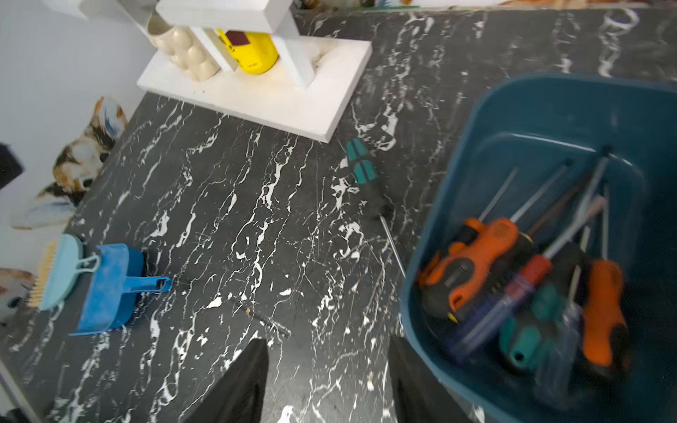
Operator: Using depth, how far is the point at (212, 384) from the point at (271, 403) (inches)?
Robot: 3.1 inches
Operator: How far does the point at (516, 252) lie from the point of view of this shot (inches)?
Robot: 7.9 inches
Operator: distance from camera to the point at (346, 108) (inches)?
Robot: 13.1 inches
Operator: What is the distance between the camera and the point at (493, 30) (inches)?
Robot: 11.8 inches
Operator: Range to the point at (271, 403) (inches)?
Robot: 9.7 inches
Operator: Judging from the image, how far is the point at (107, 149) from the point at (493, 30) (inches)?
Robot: 29.9 inches
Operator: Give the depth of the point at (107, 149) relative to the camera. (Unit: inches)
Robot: 21.4 inches
